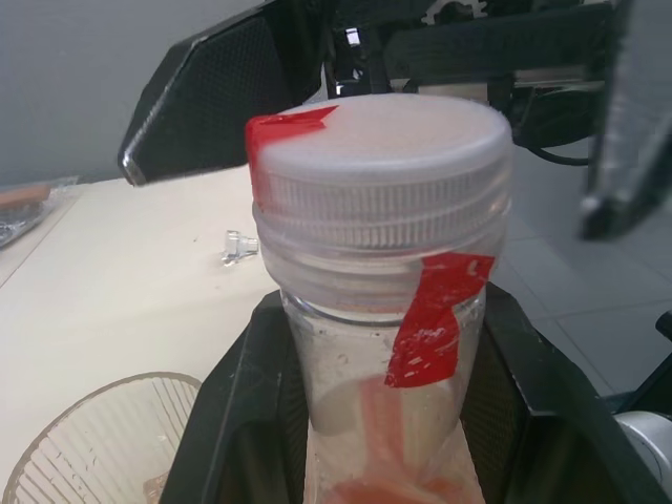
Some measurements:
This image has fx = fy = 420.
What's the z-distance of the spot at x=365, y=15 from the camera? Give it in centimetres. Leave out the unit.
9.8
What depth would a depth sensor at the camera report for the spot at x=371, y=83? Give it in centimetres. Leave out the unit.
10.9
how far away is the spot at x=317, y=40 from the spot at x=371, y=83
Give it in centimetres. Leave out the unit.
1.7
